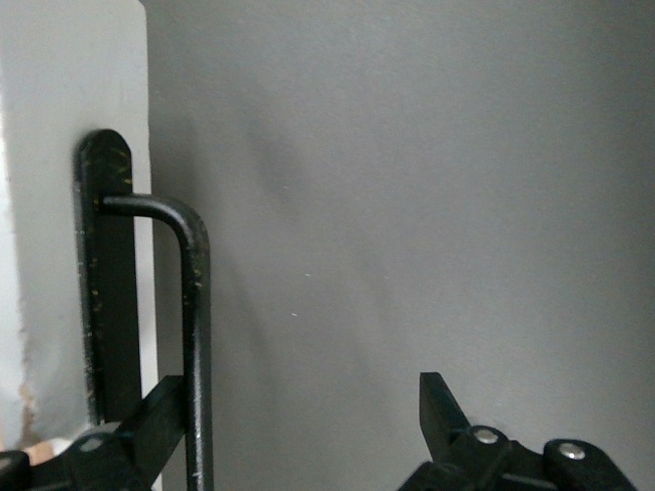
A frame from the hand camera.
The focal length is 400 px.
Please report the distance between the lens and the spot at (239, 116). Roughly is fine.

Approximately 28 centimeters

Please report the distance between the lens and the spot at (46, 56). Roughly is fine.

Approximately 12 centimeters

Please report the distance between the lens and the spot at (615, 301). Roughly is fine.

Approximately 30 centimeters

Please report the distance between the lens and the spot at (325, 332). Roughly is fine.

Approximately 31 centimeters

